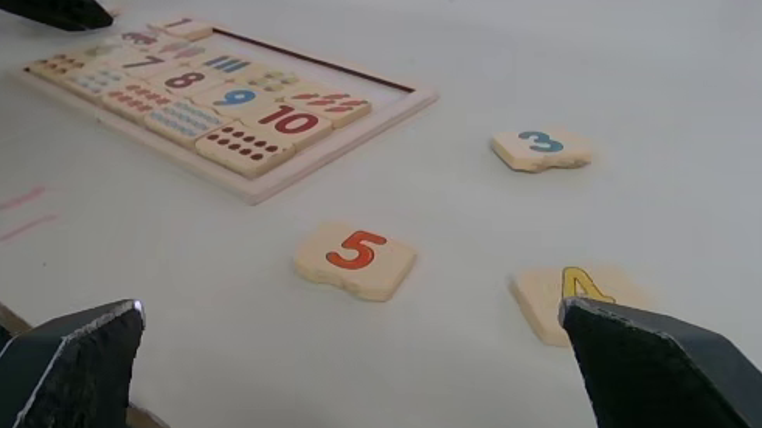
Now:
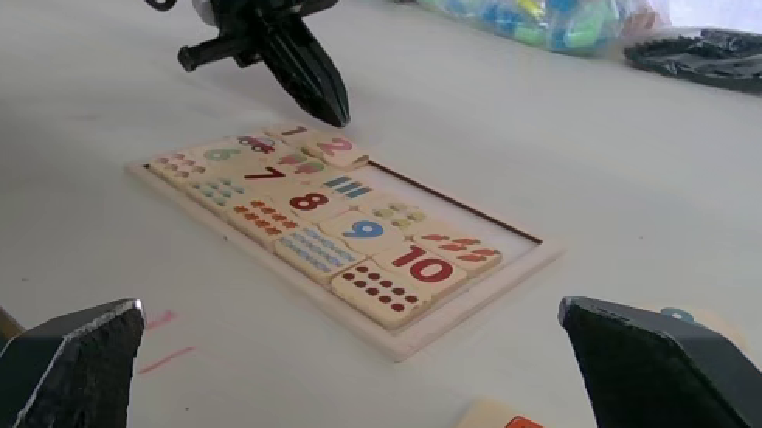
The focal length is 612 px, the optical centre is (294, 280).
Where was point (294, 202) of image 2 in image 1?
[169, 82]
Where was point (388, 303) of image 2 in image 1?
[248, 154]
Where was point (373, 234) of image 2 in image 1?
[244, 101]
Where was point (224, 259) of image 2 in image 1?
[96, 139]
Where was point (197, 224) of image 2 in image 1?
[73, 113]
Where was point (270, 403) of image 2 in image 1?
[125, 249]
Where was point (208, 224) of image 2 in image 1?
[83, 111]
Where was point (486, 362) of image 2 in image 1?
[340, 194]
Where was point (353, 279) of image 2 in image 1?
[216, 139]
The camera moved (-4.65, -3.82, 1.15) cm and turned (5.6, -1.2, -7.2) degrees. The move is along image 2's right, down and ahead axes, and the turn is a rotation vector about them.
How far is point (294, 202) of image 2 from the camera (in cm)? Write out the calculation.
Match in image 1: (169, 82)
Lens distortion: small
With the camera's turn undone = (169, 82) rotated by (-5.6, 1.2, 7.2) degrees = (207, 134)
Shift in x = 207 - 294 = -87 px
Pixels from centre = 207 - 294 = -87 px
Depth = (focal length * move right - pixels from centre * move ahead) / shift = (612 * (-4.65) - (-87) * 1.15) / (-87) = (-2845.8 - (-100.05)) / (-87) = -2745.75 / (-87) = 31.6 cm
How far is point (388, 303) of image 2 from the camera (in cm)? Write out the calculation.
Match in image 1: (248, 154)
Lens distortion: small
With the camera's turn undone = (248, 154) rotated by (-5.6, 1.2, 7.2) degrees = (274, 211)
Shift in x = 274 - 388 = -114 px
Pixels from centre = 274 - 294 = -20 px
Depth = (focal length * move right - pixels from centre * move ahead) / shift = (612 * (-4.65) - (-20) * 1.15) / (-114) = (-2845.8 - (-23)) / (-114) = -2822.8 / (-114) = 24.8 cm
